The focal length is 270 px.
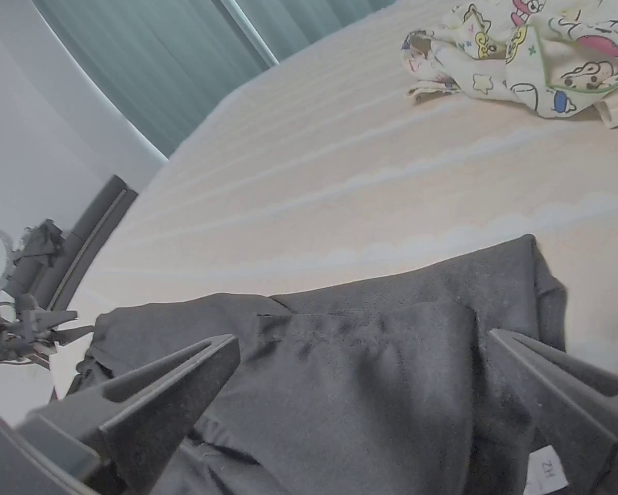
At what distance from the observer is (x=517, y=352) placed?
2.59 inches

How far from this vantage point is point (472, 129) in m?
0.183

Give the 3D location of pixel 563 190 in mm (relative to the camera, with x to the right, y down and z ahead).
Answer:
(151, -29, 114)

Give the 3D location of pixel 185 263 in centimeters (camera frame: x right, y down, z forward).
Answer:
(-16.9, 2.5, 36.2)

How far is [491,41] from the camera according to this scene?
0.565ft

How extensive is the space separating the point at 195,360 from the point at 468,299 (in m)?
0.117

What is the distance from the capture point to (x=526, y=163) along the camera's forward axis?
5.43 inches

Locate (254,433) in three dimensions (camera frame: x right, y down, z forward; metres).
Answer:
(-0.034, 0.106, 0.142)

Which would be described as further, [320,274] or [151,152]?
[151,152]

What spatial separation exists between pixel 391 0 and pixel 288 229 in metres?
1.402

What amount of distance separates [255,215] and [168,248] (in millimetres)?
215

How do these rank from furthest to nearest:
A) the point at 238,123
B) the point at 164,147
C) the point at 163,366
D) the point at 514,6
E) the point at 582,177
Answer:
the point at 164,147 > the point at 238,123 > the point at 514,6 > the point at 582,177 > the point at 163,366

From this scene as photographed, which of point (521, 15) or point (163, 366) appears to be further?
point (521, 15)

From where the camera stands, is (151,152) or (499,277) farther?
(151,152)

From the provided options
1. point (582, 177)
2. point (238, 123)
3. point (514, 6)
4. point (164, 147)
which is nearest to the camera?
point (582, 177)

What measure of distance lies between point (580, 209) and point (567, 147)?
0.054 metres

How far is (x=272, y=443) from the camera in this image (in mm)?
132

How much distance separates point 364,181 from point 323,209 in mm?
46

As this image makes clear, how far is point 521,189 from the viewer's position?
0.133 meters

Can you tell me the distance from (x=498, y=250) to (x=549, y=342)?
0.052m

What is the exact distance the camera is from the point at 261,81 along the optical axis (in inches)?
40.10

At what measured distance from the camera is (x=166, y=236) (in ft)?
1.585

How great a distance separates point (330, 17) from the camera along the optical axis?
108.1 cm
